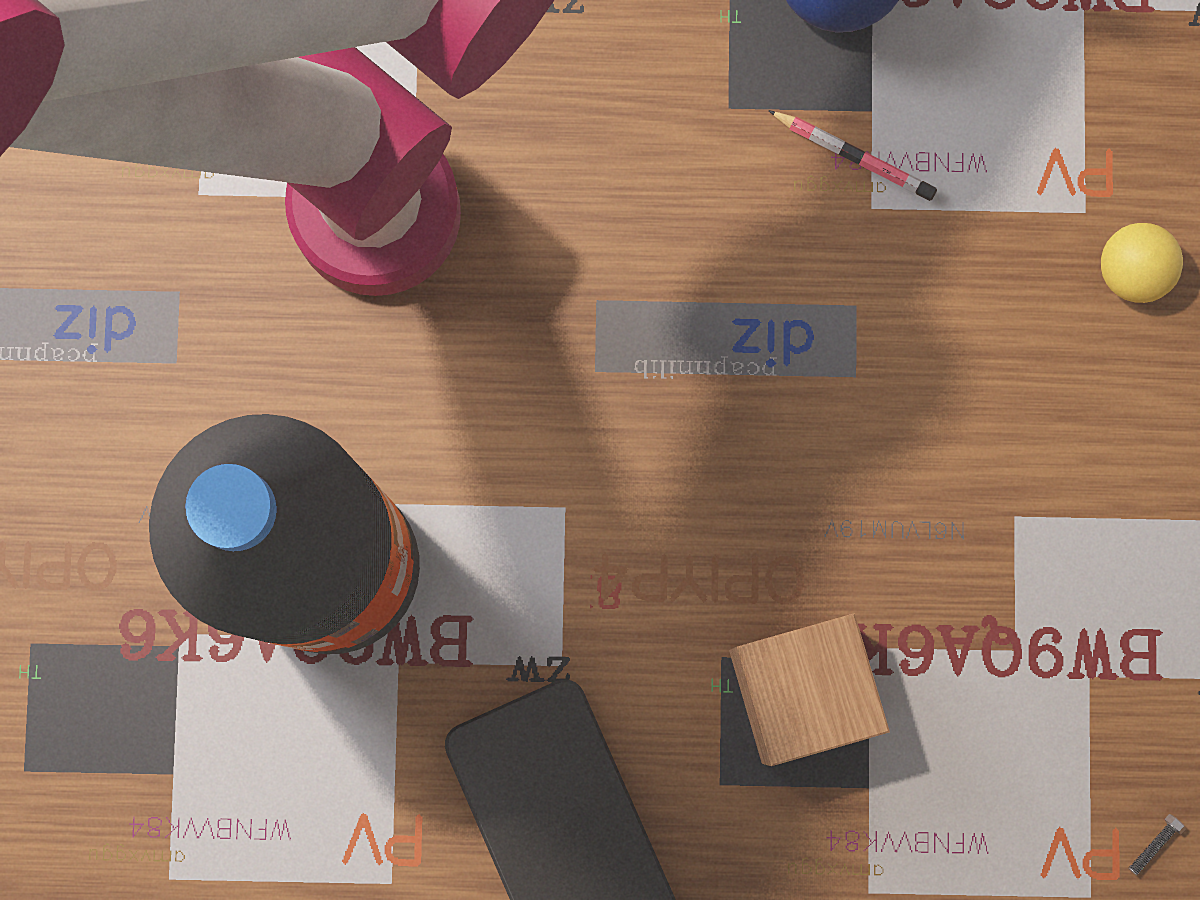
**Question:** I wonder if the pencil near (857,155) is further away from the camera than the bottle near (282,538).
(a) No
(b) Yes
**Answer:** (b) Yes

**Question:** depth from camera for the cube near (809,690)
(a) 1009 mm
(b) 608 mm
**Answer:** (a) 1009 mm

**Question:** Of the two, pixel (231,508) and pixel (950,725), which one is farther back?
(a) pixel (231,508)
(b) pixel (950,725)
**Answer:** (b) pixel (950,725)

